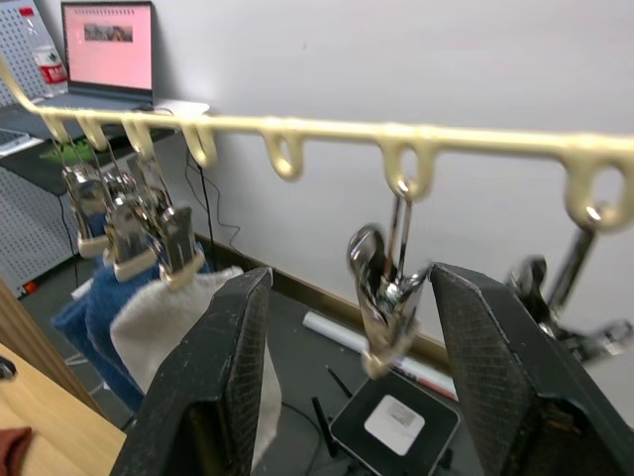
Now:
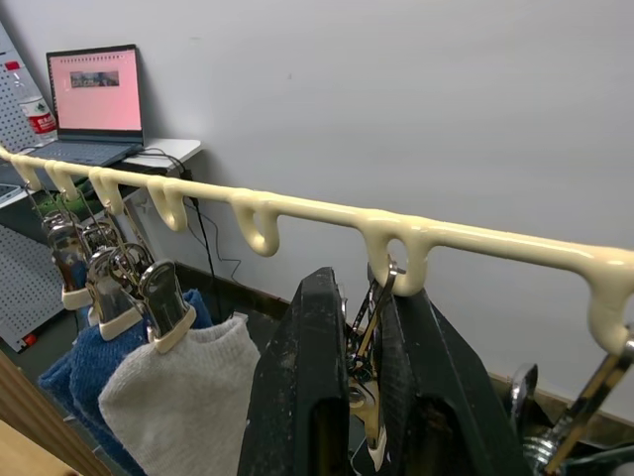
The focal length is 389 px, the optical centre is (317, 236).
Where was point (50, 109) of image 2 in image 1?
[61, 60]
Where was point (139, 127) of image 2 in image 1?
[149, 86]
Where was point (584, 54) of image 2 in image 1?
[597, 49]
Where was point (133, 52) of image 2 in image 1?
[148, 8]
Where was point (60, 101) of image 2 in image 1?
[73, 53]
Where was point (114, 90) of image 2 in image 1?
[127, 46]
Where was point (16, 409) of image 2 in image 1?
[18, 342]
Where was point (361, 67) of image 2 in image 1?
[374, 44]
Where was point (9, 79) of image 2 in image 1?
[22, 26]
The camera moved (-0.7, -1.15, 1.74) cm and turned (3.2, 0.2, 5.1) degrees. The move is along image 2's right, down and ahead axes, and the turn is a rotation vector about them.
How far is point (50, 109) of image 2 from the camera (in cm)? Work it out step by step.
Same point in image 1: (61, 60)
Lens distortion: small
Without the rotation = (61, 60) rotated by (-3.2, -0.2, -5.1) degrees = (51, 108)
Parallax in x = 51 - 50 = 1 px, too small to triangulate
Depth ≈ 118.8 cm
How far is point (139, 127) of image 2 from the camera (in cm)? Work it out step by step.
Same point in image 1: (149, 86)
Lens distortion: small
Without the rotation = (149, 86) rotated by (-3.2, -0.2, -5.1) degrees = (139, 125)
Parallax in y = 125 - 127 = -2 px, too small to triangulate
Depth ≈ 103.1 cm
